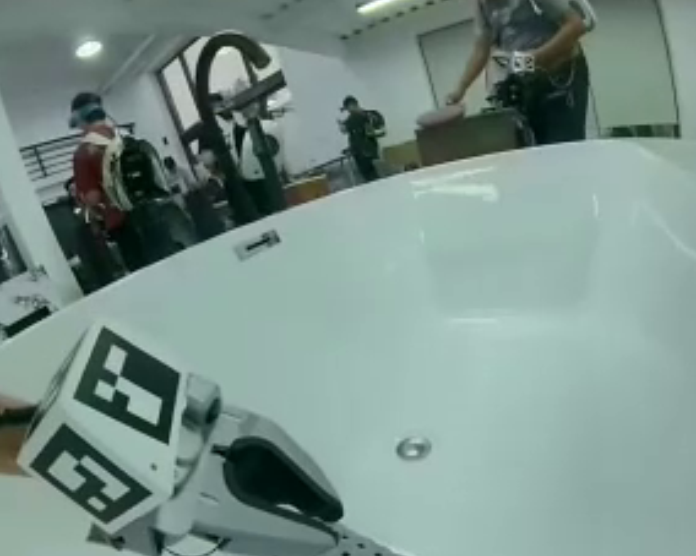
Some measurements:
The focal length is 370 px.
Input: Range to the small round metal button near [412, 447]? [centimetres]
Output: 63.9 cm or so.
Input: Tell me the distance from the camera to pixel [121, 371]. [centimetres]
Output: 16.8 cm from the camera.
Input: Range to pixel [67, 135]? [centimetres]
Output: Somewhere near 728.4 cm.
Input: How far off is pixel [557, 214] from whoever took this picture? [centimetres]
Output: I'd estimate 96.0 cm.
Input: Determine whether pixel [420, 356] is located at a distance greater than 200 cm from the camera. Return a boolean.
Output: False
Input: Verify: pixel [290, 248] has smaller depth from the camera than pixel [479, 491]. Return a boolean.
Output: False
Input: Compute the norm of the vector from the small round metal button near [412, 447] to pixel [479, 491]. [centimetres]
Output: roughly 16.5 cm
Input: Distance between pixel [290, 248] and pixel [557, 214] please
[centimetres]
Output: It's about 72.1 cm.
